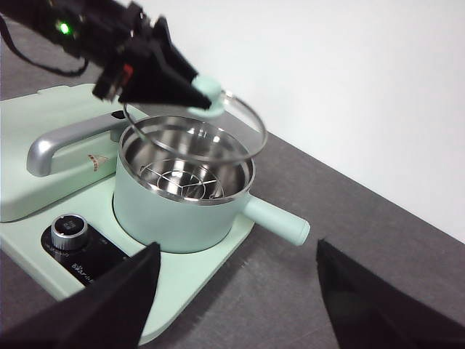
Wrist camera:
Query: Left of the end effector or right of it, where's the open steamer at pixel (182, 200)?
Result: Left
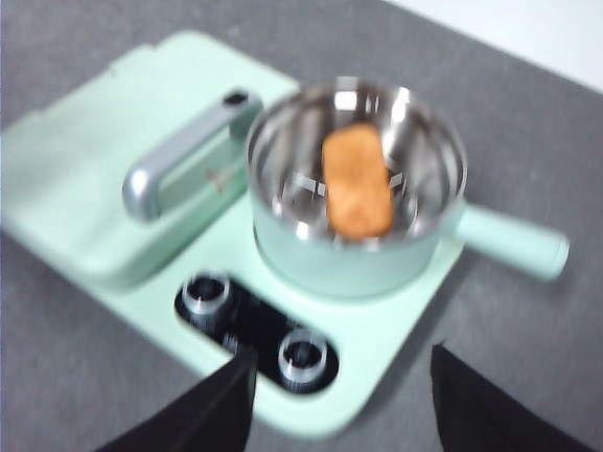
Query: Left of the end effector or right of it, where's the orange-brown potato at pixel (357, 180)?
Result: Right
